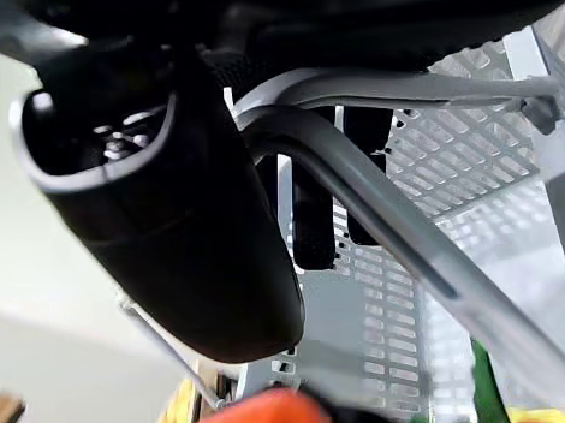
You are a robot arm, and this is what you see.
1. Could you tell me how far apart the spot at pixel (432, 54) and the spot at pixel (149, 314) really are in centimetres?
7.8 centimetres
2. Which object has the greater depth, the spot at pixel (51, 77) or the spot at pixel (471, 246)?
the spot at pixel (471, 246)
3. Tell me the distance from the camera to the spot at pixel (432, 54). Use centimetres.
6.7 centimetres
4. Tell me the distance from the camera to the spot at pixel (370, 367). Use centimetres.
35.9 centimetres
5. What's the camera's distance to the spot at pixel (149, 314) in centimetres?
7.9 centimetres
